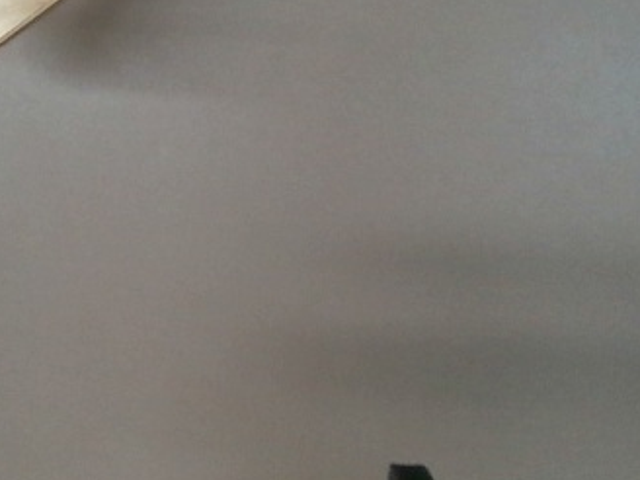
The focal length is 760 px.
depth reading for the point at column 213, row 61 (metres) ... 0.588
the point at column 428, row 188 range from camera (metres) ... 0.619
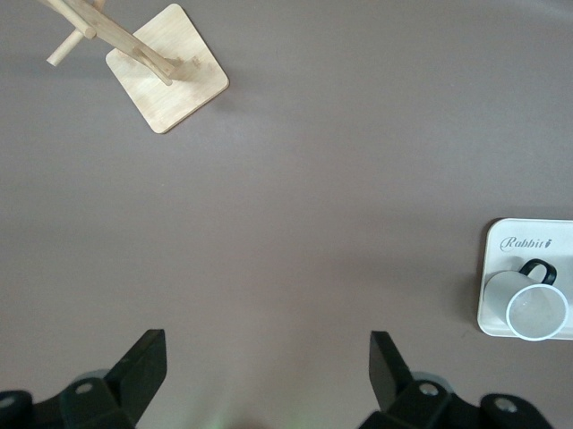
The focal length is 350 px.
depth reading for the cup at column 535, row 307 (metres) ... 0.607
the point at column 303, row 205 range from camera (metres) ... 0.625
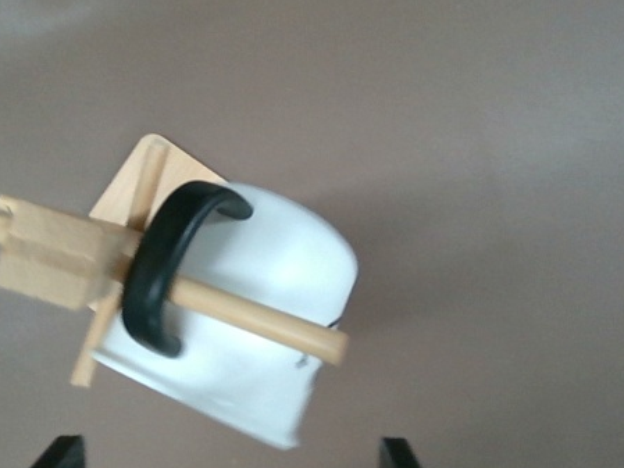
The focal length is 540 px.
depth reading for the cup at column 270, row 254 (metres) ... 0.202
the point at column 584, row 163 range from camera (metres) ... 0.539
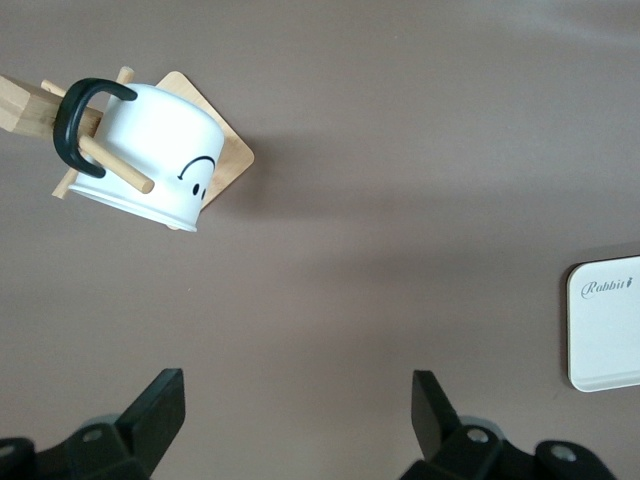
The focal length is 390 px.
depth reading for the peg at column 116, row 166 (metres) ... 0.229
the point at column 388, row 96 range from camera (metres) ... 0.557
